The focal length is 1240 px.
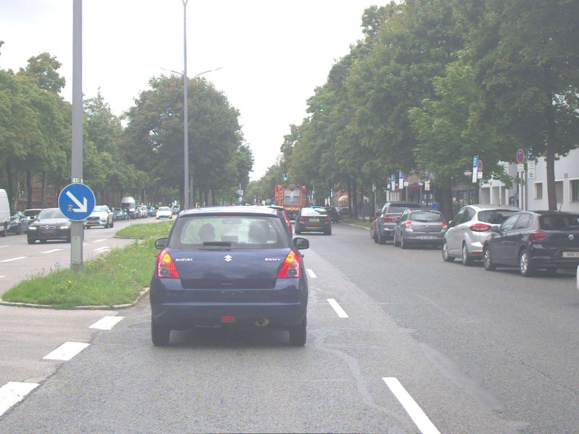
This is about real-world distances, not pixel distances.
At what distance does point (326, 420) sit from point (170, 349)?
4296 mm

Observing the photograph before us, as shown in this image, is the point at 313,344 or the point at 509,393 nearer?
the point at 509,393

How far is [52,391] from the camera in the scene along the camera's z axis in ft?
33.4

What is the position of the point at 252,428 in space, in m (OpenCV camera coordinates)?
(-0.25, 1.44, 8.49)

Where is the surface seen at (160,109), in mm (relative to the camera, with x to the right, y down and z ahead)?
(-7435, -6145, 71327)

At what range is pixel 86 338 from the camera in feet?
45.4

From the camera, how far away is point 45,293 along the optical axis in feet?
58.7

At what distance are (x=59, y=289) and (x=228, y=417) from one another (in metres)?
9.50

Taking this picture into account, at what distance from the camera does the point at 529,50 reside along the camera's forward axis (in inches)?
1320

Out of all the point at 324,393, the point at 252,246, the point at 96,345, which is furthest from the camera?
the point at 252,246

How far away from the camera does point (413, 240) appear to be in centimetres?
4478

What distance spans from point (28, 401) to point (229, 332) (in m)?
3.92

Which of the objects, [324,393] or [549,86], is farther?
[549,86]

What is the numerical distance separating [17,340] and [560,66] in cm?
2424

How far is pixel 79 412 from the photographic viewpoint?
9164 millimetres

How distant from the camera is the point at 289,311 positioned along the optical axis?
12523 mm

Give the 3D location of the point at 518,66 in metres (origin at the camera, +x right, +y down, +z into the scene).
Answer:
(6.09, -3.98, 33.06)

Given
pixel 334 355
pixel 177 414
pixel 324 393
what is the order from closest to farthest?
pixel 177 414, pixel 324 393, pixel 334 355

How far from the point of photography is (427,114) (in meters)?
47.9

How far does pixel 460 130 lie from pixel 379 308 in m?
28.8

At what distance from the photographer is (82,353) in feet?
41.2

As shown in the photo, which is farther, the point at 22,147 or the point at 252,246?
the point at 22,147

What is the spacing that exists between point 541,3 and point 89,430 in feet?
69.8
